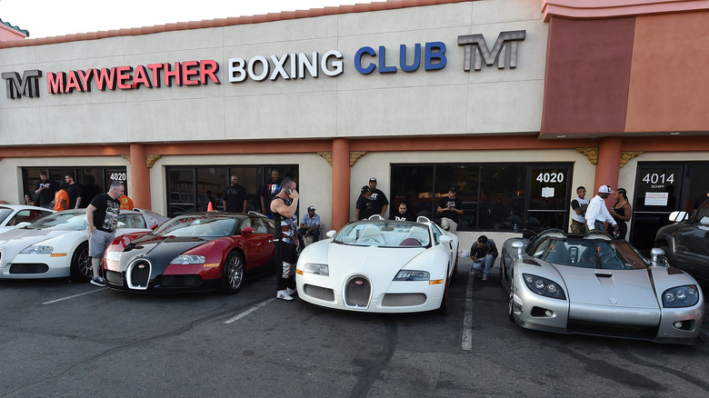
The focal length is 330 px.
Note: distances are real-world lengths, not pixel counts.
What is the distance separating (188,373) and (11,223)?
6.41 metres

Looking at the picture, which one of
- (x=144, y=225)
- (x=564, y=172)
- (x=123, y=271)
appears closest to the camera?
(x=123, y=271)

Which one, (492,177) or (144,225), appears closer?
(144,225)

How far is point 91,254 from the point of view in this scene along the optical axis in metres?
5.12

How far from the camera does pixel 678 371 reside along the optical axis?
112 inches

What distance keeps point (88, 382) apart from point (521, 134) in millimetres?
8411

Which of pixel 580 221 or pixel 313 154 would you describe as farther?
pixel 313 154

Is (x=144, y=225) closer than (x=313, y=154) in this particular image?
Yes

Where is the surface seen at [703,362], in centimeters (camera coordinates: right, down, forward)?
(321, 150, 304)

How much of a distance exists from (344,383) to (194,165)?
9218 mm

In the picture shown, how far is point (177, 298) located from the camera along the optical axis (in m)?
4.59

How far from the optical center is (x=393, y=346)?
3.23 meters

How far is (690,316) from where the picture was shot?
10.2ft

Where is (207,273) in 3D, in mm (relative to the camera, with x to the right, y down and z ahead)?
(-1985, 1014, 4453)

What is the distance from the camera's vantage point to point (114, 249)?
4.70 meters

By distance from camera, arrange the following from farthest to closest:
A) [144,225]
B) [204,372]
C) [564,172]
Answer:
[564,172]
[144,225]
[204,372]

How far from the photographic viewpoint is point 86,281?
17.7ft

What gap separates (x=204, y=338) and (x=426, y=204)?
6.47 m

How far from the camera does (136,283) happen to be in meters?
4.35

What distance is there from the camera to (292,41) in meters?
8.43

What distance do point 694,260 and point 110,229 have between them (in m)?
9.12

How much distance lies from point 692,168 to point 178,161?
13238mm

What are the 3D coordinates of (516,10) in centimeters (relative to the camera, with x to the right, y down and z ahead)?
(360, -418, 730)
